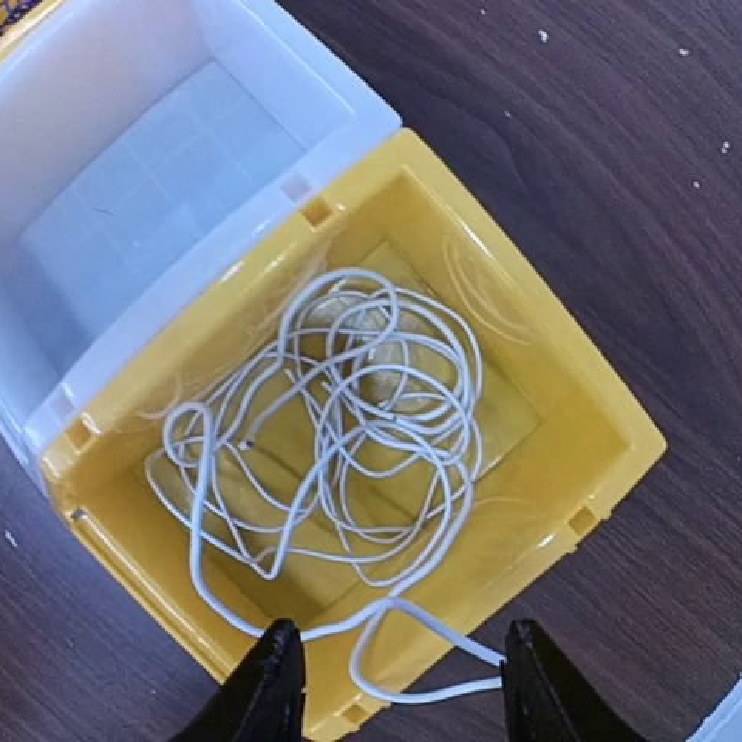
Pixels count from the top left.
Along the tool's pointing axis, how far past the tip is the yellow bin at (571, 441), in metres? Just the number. 0.082
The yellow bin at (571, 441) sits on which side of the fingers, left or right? right
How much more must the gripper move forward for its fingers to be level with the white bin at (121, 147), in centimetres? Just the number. 15.9
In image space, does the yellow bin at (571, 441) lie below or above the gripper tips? above
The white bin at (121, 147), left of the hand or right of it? left
